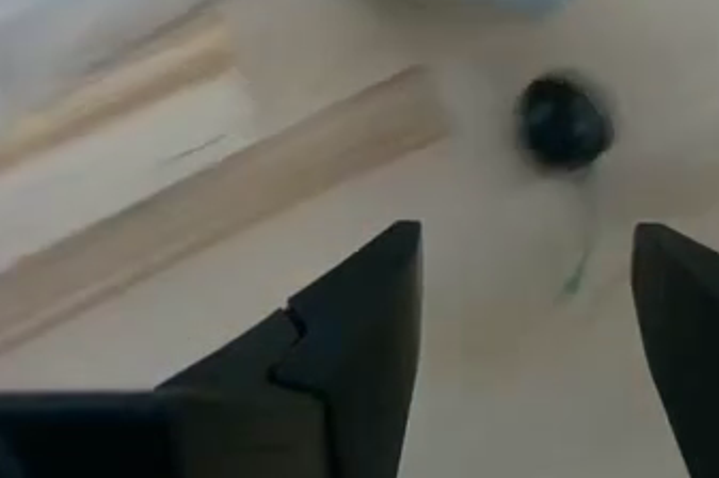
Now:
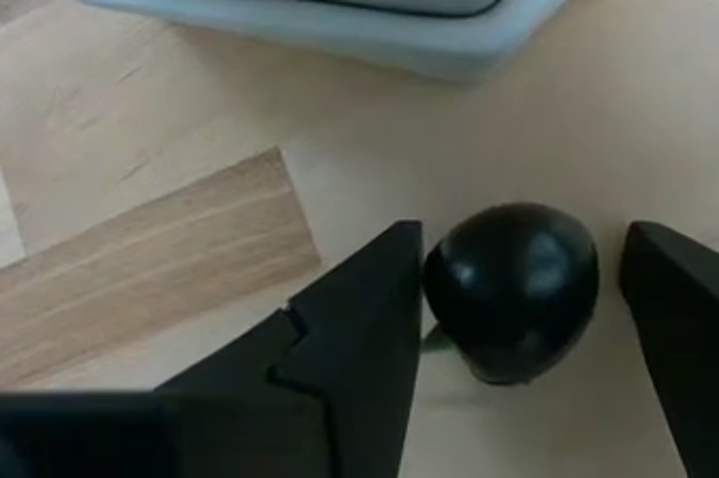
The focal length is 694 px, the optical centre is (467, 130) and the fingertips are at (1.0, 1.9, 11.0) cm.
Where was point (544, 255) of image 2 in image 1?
[582, 112]
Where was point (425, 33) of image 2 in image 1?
out of view
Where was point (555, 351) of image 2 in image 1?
[590, 158]
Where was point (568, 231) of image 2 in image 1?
[596, 99]
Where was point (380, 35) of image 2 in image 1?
out of view
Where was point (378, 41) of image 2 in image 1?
out of view
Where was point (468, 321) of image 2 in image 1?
[539, 140]
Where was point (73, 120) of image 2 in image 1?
[287, 54]
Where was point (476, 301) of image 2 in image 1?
[539, 135]
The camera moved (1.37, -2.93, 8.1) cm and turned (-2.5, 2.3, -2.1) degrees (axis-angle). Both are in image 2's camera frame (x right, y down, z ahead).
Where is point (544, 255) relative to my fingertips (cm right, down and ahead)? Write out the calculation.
Match in image 1: (582, 112)
Lens distortion: small
With the camera's turn undone = (582, 112) rotated by (2.5, -2.3, 2.1) degrees = (555, 86)
Disparity in y = 86 − 255 = -169 px
Pixels from centre = 86 − 130 = -44 px
Depth = (focal length × move down − pixels from centre × move ahead) ÷ disparity = (694 × (-2.93) − (-44) × 8.1) ÷ (-169) = (-2033.42 − (-356.4)) ÷ (-169) = -1677.02 ÷ (-169) = 9.9 cm
Right of the camera = (x − centre x) × depth ÷ focal length = (544 − 467) × 9.9 ÷ 694 = 1.1 cm
Down from the camera = (y − centre y) × depth ÷ focal length = (255 − 130) × 9.9 ÷ 694 = 1.8 cm
From the fingertips = (right, down, depth) − fingertips = (1.1, 1.8, 9.9) − (1.0, 1.9, 11.0) = (0.1, -0.1, -1.1) cm
Between the fingers? yes
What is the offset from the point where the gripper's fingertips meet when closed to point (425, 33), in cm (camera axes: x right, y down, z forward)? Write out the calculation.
Match in image 1: out of view, so can't triangulate
Estimated depth ≈ 9.8 cm
Right of the camera = (x − centre x) × depth ÷ focal length = (425 − 467) × 9.8 ÷ 694 = -0.6 cm
Down from the camera = (y − centre y) × depth ÷ focal length = (33 − 130) × 9.8 ÷ 694 = -1.4 cm
From the fingertips = (right, down, depth) − fingertips = (-0.6, -1.4, 9.8) − (1.0, 1.9, 11.0) = (-1.6, -3.3, -1.2) cm
Between the fingers? no
